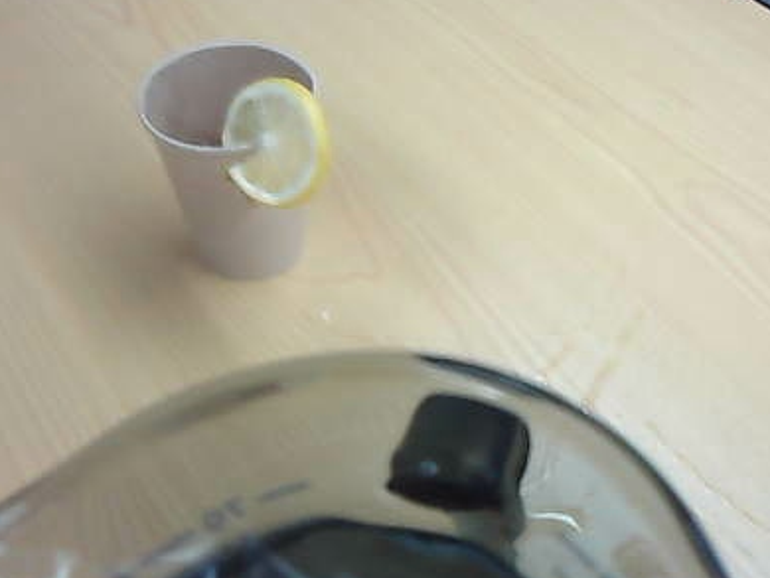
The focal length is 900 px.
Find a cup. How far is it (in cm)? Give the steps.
Pixel: (241, 237)
Edges: (226, 42), (226, 275)
Size in the image = 275 − 42 = 233 px
Physical size ≈ 10.9 cm
Distance from the camera = focal length × physical size ÷ size in the image = 900 × 10.9 ÷ 233 = 42.1 cm
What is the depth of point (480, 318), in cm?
43.7
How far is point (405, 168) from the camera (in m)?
0.506
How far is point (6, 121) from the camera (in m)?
0.505
